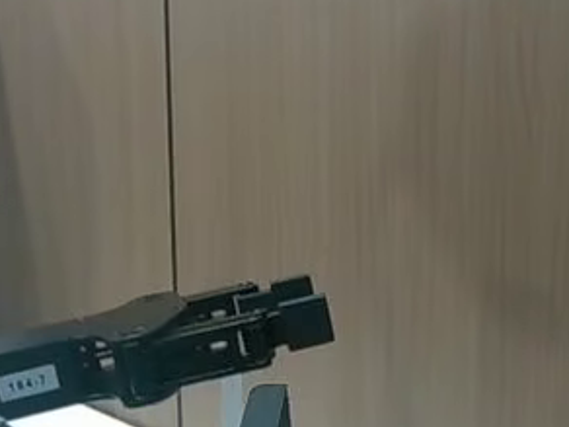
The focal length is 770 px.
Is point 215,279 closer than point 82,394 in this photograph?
No

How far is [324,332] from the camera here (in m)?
0.310

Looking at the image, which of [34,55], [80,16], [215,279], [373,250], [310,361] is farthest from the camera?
[34,55]

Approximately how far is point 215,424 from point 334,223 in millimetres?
235

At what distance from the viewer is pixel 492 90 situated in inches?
17.63

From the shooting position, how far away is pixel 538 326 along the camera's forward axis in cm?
44.1

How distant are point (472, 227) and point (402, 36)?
5.15 inches

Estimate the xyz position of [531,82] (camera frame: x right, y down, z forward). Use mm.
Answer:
(142, -75, 429)

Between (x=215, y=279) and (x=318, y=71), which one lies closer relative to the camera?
(x=318, y=71)

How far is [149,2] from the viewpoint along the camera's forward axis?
0.667 meters

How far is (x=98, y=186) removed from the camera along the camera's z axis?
75.7 cm

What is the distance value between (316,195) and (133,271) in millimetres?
246

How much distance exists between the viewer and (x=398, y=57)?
0.495 metres

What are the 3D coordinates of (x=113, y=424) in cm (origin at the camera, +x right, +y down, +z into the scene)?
(-16.3, 20.5, 76.6)

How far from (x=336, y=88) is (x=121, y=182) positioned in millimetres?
272

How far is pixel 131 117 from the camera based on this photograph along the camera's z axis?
0.706 metres

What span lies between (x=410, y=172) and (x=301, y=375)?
192mm

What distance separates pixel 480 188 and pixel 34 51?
1.707ft

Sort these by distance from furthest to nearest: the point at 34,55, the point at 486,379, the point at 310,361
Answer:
the point at 34,55 → the point at 310,361 → the point at 486,379

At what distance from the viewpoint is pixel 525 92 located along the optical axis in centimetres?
43.3

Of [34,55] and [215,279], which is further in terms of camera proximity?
[34,55]

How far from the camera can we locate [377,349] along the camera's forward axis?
1.755ft

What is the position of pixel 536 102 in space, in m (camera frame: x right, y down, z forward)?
(0.145, -0.064, 0.428)
